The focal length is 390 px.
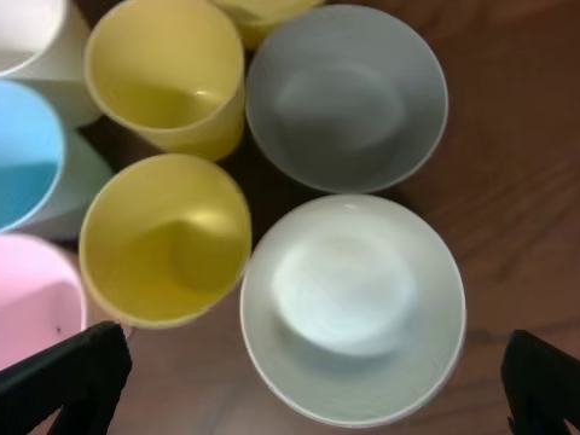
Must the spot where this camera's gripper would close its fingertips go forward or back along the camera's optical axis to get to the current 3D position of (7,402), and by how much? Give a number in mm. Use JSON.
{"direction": "back", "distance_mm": 29}

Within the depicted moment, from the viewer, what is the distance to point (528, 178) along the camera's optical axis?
0.864 ft

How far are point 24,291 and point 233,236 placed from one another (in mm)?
122

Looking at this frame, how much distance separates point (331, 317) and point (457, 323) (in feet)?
0.250

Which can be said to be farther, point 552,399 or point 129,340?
point 129,340

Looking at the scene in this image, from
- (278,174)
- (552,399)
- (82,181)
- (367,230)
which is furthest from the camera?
(278,174)

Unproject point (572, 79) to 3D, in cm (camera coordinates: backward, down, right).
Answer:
(-27.7, -10.2, 20.9)

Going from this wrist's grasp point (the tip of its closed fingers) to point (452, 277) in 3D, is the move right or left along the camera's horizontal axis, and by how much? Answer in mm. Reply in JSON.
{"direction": "right", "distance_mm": 86}

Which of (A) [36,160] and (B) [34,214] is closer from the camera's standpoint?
(B) [34,214]

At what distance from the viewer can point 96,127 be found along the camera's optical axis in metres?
0.275

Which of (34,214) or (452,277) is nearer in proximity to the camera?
(34,214)

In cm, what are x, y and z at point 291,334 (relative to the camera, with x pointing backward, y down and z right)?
(-24.6, 7.3, 0.2)

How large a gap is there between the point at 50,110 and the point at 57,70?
3.2 cm

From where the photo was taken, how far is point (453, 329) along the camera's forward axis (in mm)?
207

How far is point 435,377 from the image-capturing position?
0.202 metres

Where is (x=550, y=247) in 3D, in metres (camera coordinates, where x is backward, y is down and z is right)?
(-0.254, 0.020, 0.176)

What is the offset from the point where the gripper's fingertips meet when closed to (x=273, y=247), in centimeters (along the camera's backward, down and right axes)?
(-13.4, -1.7, -1.4)

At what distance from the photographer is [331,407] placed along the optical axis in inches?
8.10

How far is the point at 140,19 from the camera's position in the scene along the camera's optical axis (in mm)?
210

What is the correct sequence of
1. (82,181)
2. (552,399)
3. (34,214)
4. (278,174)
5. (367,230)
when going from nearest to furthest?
(552,399) → (34,214) → (82,181) → (367,230) → (278,174)

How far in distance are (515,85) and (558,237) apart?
0.114 meters

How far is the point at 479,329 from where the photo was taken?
0.806ft

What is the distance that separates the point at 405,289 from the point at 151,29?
21.5 centimetres

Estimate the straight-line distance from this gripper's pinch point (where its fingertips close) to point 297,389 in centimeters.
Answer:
12.9

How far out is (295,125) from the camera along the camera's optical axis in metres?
0.273

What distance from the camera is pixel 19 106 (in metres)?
0.205

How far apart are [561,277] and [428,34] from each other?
7.71 inches
